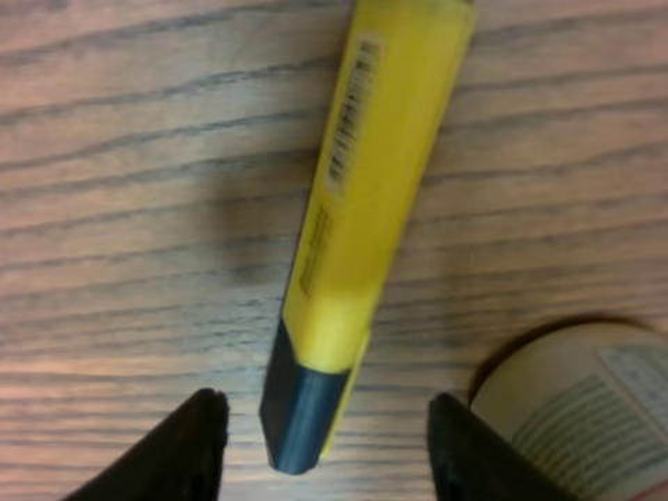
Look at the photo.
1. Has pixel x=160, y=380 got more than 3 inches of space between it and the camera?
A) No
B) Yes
B
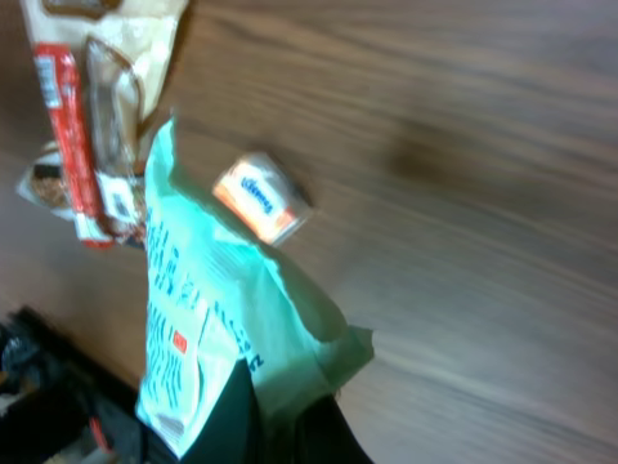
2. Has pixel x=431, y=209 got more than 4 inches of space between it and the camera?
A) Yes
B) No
A
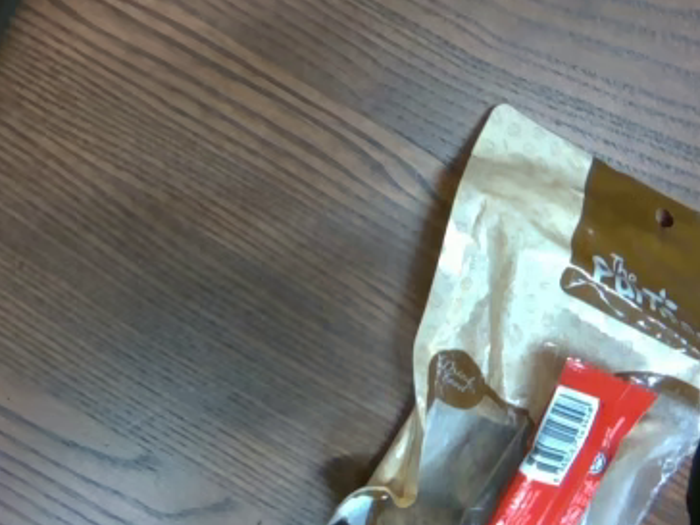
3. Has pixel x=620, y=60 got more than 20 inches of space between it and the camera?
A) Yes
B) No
B
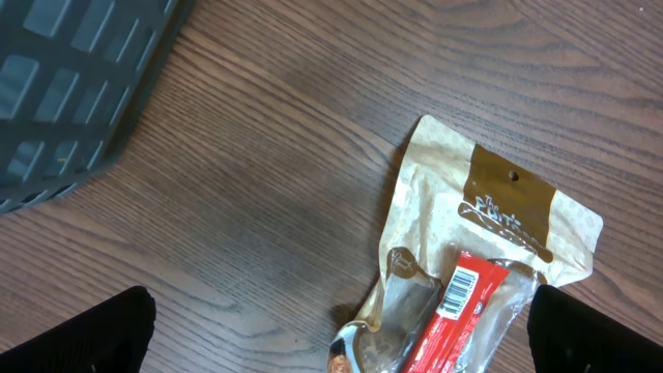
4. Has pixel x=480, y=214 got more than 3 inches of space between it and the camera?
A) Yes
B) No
A
